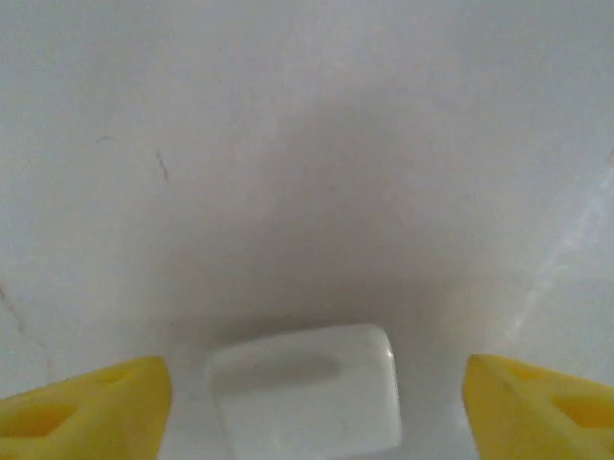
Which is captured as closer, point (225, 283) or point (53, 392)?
point (53, 392)

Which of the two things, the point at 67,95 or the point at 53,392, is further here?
the point at 67,95

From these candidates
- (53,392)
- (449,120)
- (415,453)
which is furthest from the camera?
(415,453)

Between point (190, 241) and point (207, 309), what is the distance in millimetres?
19

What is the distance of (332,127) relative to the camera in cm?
9.6

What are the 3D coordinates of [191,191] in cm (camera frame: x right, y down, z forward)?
(-2.9, -1.0, 10.2)

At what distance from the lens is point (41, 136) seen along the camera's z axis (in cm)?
10.1

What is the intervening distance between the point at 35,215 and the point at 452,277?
0.363ft

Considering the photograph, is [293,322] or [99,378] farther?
[293,322]

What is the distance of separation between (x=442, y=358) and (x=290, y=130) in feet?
0.237

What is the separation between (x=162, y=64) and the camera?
0.313ft

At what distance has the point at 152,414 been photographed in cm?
8.5

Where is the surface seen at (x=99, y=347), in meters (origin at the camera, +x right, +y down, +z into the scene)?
(-0.059, 0.033, 0.113)

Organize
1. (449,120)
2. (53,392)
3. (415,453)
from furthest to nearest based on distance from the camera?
1. (415,453)
2. (449,120)
3. (53,392)

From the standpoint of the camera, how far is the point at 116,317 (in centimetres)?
11.1

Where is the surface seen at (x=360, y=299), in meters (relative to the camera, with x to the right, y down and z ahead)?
(0.014, 0.018, 0.105)

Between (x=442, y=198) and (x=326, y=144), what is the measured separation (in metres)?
0.032

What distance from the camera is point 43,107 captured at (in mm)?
99

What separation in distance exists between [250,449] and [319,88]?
0.310 ft

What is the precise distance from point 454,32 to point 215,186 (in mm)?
67

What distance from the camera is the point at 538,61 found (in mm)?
90

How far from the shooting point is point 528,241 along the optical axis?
99 mm

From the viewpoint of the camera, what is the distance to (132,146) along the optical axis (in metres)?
0.100
